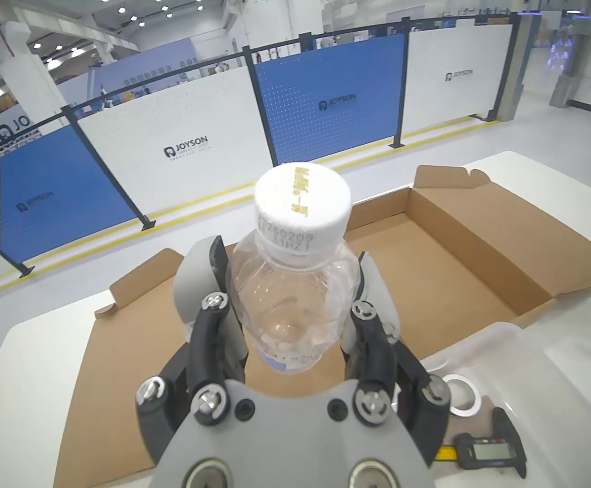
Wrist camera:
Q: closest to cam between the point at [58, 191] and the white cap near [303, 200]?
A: The white cap near [303, 200], it seems.
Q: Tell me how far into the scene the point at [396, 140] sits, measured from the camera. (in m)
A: That's 2.51 metres.
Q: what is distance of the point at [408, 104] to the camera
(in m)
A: That's 2.27 metres.
